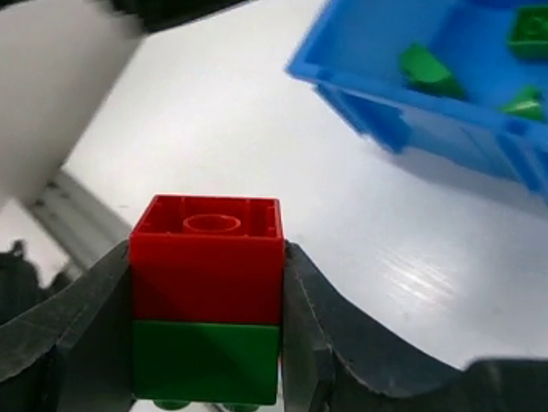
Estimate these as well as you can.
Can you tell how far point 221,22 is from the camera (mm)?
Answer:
686
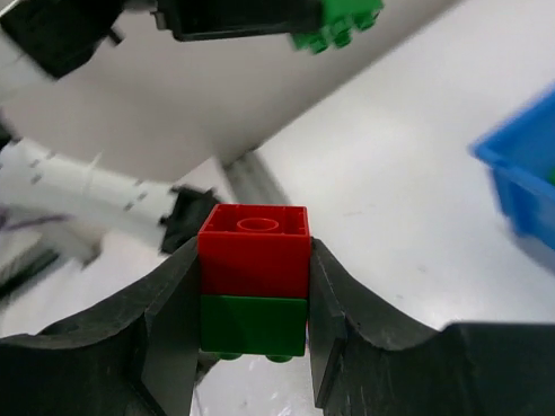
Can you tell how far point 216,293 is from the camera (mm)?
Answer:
130
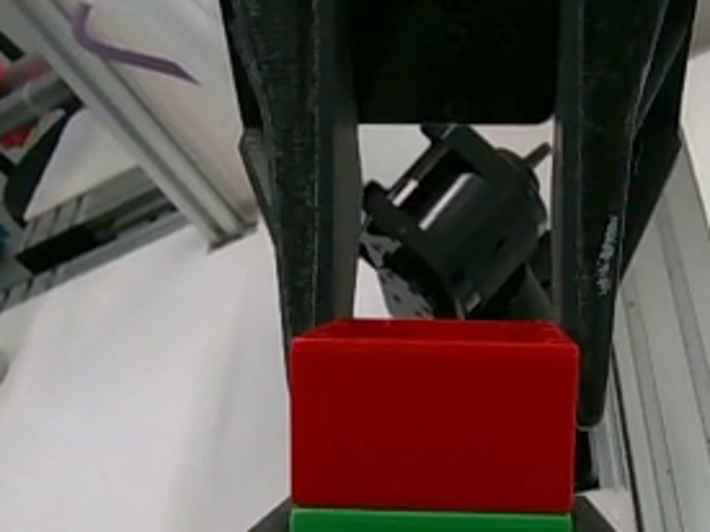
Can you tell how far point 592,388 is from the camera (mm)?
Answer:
140
